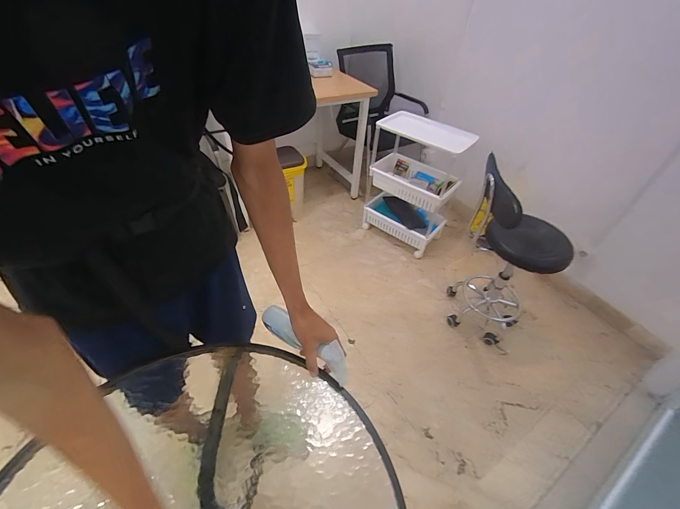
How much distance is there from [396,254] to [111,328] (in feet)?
5.024

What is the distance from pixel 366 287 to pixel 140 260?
130.0cm

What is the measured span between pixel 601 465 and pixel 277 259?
1.372 metres

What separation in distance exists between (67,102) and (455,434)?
137.2cm

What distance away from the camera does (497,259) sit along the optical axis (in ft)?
6.044

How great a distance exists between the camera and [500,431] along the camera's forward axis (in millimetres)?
1170

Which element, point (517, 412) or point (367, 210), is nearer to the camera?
point (517, 412)

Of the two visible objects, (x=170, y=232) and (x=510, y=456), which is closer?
(x=170, y=232)

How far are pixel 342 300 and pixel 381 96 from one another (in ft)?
4.798

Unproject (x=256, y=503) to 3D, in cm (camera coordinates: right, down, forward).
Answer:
(-11.8, 35.1, 43.4)

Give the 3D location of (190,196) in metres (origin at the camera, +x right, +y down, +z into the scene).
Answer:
(-0.227, -0.088, 0.466)

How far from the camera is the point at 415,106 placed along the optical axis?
1.984 meters

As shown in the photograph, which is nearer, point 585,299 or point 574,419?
point 574,419

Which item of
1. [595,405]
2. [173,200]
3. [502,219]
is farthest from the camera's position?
[595,405]

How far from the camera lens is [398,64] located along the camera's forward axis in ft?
6.586

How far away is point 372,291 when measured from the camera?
5.380 ft

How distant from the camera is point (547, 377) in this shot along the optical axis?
1.337 meters

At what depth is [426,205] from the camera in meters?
1.590

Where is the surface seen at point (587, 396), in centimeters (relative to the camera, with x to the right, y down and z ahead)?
(101.4, 58.2, 125.8)

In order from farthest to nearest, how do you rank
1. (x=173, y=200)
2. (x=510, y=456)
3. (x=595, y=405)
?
(x=595, y=405) > (x=510, y=456) > (x=173, y=200)

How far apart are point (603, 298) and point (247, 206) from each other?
175.0 cm

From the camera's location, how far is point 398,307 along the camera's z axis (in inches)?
62.07

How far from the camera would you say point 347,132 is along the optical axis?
2177 millimetres
